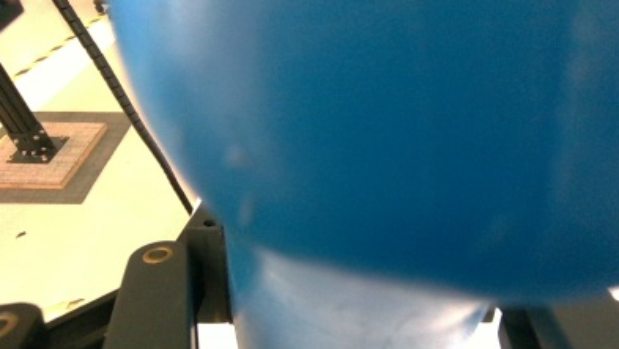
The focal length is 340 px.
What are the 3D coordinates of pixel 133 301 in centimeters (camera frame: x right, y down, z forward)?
(-3.2, 2.3, 6.0)

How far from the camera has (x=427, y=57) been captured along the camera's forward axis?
1.67 inches

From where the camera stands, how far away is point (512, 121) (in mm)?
45

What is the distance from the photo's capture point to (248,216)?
2.36 inches

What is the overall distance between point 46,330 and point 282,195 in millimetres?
50

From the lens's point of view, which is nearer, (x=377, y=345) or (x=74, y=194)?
(x=377, y=345)

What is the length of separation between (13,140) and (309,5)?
3.006ft

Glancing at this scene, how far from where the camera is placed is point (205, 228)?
0.080 m

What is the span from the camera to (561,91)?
0.142 feet

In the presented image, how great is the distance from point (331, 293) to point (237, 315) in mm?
33

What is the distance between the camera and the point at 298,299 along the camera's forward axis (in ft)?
0.219

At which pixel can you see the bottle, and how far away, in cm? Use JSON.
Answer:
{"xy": [375, 128], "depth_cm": 4.7}

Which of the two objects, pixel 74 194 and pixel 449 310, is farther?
pixel 74 194

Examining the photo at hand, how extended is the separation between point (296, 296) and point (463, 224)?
0.110 ft

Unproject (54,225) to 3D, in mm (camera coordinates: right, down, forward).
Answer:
(-449, 90, 581)

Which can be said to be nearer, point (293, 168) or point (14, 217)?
point (293, 168)

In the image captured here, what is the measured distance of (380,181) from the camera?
0.165 ft

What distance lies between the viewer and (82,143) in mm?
748
